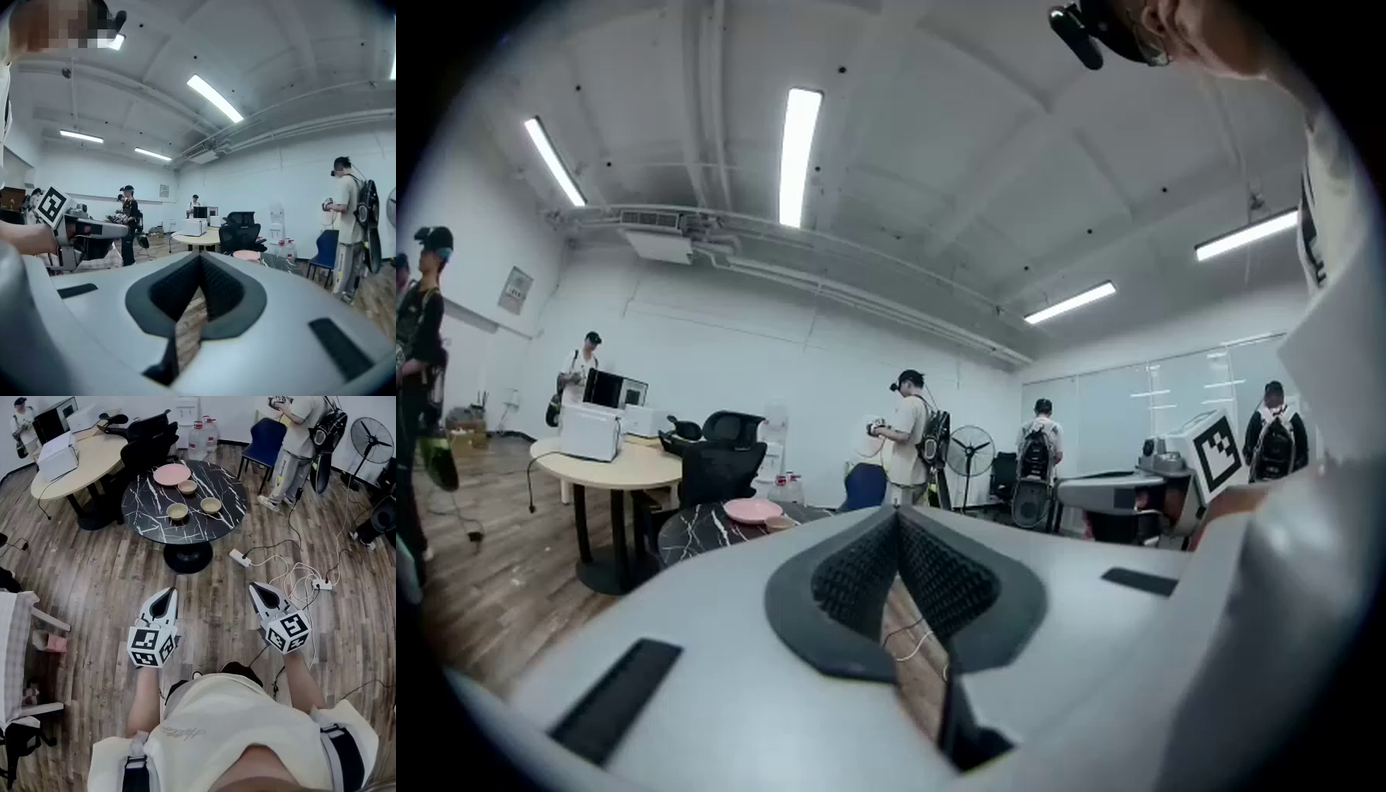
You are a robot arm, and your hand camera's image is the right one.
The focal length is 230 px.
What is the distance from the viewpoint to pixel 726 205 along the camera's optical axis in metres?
1.90

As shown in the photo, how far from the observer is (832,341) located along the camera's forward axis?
304.0 centimetres

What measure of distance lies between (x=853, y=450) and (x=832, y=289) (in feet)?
6.71

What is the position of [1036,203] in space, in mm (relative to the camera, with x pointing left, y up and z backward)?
(-1635, 2178, -1935)

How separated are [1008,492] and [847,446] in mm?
2632

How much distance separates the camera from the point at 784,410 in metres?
2.59

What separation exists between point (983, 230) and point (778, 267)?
2549 millimetres

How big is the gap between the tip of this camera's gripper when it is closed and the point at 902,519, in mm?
10

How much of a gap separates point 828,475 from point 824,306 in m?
2.25

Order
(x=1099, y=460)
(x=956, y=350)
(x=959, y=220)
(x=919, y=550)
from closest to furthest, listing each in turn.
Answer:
(x=919, y=550), (x=959, y=220), (x=1099, y=460), (x=956, y=350)

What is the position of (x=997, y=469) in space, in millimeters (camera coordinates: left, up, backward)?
(-1769, -1248, -3658)

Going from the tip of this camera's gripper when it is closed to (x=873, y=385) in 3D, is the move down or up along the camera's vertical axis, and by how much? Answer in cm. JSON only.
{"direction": "up", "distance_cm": 19.0}

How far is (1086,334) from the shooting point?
3059mm

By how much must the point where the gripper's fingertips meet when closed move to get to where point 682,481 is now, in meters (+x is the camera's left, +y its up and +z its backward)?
(0.907, -0.317, -0.661)

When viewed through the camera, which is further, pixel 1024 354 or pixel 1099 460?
pixel 1024 354

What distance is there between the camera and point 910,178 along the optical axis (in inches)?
76.55

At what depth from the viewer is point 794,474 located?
2640mm

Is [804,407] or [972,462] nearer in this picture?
[804,407]

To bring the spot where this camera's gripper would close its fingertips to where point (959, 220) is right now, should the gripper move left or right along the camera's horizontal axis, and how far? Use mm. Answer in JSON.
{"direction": "right", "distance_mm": 781}

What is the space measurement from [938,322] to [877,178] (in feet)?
6.24

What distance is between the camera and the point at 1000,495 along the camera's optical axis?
345.5 centimetres

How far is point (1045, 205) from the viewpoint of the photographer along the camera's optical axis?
191.8cm

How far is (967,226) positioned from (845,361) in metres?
2.40

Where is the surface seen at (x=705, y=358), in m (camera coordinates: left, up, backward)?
(2.260, 0.460, -2.383)

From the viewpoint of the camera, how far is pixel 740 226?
2122 mm

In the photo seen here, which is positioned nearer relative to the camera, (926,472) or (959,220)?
(926,472)

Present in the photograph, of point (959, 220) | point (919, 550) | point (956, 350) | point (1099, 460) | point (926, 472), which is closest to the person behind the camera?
point (919, 550)
